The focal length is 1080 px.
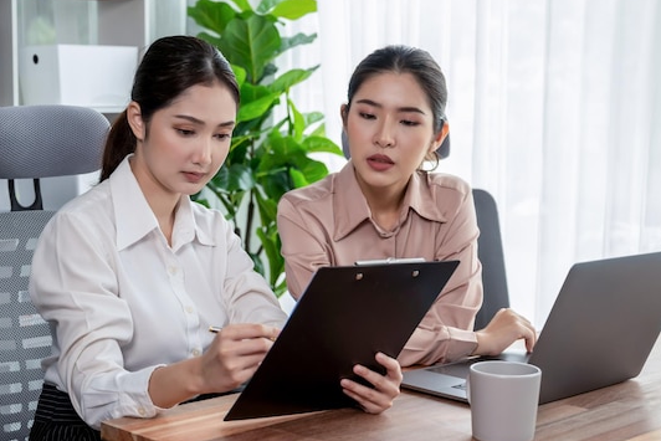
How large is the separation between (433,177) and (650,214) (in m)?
1.03

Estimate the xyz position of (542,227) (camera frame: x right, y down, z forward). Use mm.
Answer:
(646, 23, 3303)

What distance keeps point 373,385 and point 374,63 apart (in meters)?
0.81

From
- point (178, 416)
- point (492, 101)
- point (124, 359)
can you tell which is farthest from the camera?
point (492, 101)

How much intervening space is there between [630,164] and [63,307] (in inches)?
75.1

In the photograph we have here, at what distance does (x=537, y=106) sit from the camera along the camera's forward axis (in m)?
3.32

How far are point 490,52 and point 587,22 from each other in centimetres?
37

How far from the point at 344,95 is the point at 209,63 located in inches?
87.3

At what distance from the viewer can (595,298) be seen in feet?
4.99

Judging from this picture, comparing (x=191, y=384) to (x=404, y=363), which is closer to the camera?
(x=191, y=384)

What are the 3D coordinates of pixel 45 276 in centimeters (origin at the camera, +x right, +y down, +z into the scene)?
(-45, 9, 172)

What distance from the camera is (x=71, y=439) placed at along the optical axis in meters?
1.77

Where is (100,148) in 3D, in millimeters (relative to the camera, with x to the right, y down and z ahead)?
(-479, -150, 2247)

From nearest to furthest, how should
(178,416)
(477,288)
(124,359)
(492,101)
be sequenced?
1. (178,416)
2. (124,359)
3. (477,288)
4. (492,101)

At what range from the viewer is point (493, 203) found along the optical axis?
2.51 meters

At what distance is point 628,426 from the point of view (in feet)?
4.85

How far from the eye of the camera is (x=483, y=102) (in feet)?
11.3

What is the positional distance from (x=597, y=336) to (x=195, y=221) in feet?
2.46

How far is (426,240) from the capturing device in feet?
7.10

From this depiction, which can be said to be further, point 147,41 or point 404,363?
point 147,41

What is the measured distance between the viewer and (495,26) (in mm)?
3410

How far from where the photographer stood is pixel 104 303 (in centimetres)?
167

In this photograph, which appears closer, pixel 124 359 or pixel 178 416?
pixel 178 416
